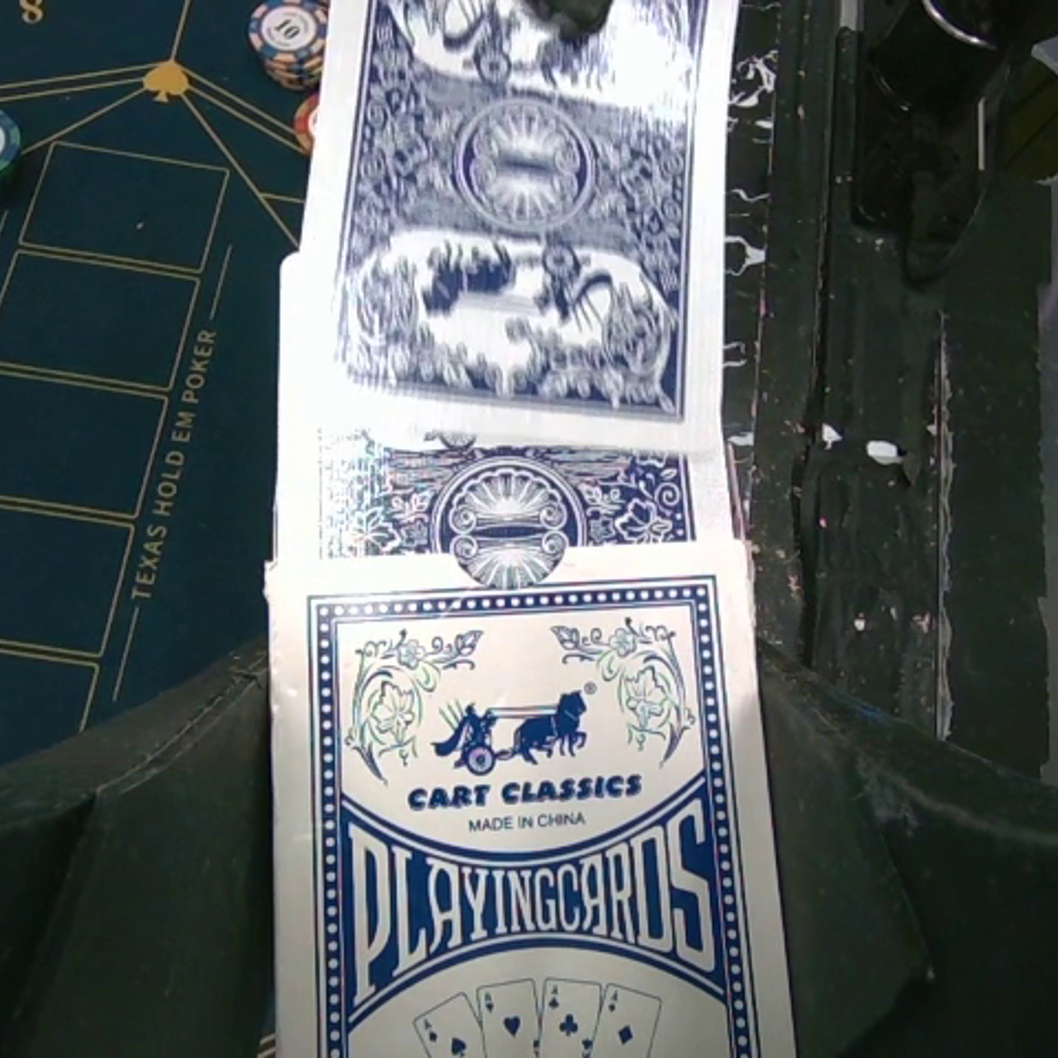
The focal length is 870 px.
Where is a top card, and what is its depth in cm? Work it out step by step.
Pixel: (510, 276)
Endpoints: (310, 211), (722, 226)
Size in pixels = sqrt((722 - 310)**2 + (226 - 211)**2) = 412 px
Real size ~ 6.2 cm
Distance = focal length * real size / size in pixels = 870 * 6.2 / 412 = 13.1 cm
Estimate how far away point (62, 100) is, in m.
0.433
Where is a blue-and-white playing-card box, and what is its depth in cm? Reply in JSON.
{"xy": [530, 860], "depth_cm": 10.8}
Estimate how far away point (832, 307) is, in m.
0.461
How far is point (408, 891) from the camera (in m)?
0.106
